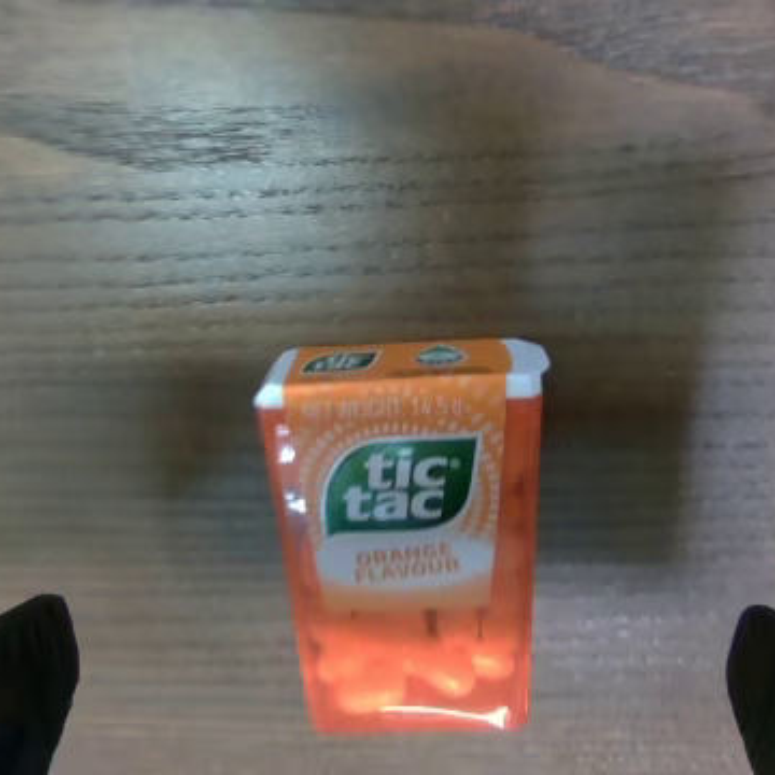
How far is the orange mint box located at <403, 547> from the end effector fingertips? Tell me briefly. Answer: About 0.5 inches from the orange mint box located at <403, 547>.
